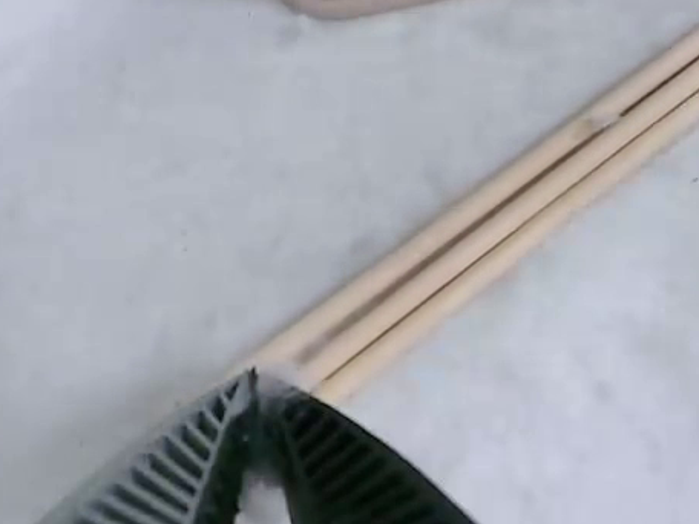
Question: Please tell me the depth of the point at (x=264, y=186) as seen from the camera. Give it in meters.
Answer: 0.160

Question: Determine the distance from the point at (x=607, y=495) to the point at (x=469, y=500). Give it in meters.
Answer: 0.025

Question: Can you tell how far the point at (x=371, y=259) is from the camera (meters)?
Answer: 0.153

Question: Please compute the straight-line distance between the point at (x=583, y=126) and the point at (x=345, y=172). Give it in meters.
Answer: 0.054

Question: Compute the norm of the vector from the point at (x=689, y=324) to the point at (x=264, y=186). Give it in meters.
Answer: 0.094

